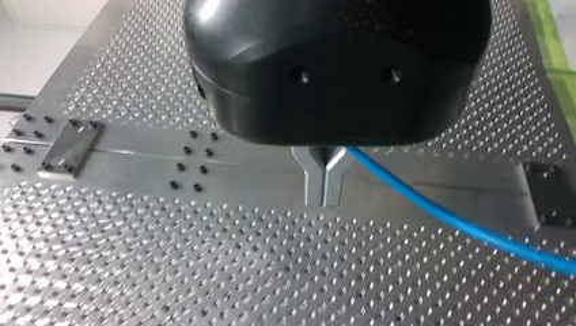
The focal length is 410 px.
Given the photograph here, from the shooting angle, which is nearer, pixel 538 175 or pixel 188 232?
pixel 188 232

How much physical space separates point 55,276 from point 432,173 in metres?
0.464

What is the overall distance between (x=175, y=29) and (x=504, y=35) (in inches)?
22.85

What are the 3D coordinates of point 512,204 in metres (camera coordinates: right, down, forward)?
(0.272, 0.035, 0.512)

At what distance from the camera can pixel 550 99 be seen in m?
0.628

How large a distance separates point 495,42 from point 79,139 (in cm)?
68.4

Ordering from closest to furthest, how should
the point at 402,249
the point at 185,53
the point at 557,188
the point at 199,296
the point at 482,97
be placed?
the point at 199,296
the point at 402,249
the point at 557,188
the point at 482,97
the point at 185,53

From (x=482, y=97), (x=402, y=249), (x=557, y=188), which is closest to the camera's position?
(x=402, y=249)

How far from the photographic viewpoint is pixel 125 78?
0.653 meters

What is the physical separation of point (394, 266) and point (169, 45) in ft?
1.704

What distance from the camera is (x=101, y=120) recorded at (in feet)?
1.956

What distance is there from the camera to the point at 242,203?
1.673 ft

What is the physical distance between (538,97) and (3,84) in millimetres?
1940

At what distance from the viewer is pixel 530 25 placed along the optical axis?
2.463ft

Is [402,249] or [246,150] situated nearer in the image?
[402,249]

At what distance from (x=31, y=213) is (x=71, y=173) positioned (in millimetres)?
66

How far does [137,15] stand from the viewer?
2.496 feet

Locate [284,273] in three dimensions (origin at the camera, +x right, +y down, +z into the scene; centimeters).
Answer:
(-0.9, 10.8, 45.3)

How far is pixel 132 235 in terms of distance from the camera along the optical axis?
0.481 m

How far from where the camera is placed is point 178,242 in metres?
0.477

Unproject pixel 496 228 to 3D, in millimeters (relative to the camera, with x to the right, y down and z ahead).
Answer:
(242, 63, 492)

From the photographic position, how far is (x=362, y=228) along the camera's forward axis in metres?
0.492

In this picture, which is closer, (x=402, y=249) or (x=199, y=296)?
(x=199, y=296)
